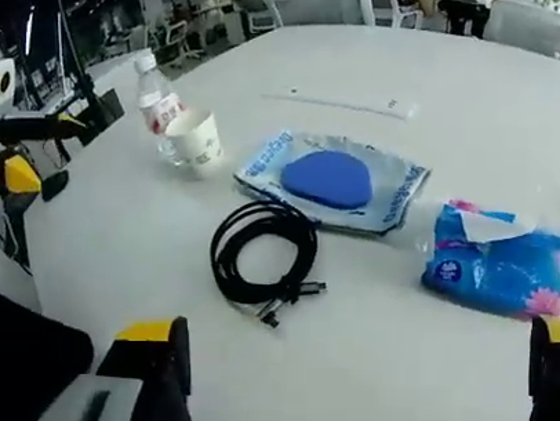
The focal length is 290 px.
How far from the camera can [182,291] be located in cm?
29.3

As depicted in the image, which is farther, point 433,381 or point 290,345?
point 290,345

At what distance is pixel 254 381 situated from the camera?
213 mm

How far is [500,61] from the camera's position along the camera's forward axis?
515mm

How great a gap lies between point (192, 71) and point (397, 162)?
0.805 metres

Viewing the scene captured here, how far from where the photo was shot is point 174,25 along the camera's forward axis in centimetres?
375.1

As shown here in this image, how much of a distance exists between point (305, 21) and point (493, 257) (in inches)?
46.88

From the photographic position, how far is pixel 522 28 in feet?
1.836

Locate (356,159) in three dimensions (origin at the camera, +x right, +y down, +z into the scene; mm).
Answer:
(92, -62, 341)

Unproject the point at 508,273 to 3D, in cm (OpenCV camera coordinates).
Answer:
(18.1, 5.7, 18.2)

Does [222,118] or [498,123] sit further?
[222,118]

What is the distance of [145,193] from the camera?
0.434 metres

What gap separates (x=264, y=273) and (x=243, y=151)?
0.221 metres

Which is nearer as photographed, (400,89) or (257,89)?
(400,89)

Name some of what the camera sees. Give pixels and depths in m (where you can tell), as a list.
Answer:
- coiled black cable (266, 258)
- blue-disc pouch (331, 181): 0.328 m
- blue tissue pack (498, 262): 0.190 m

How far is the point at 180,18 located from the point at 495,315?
5.457 m

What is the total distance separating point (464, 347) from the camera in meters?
0.181

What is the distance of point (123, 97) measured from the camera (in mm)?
1885
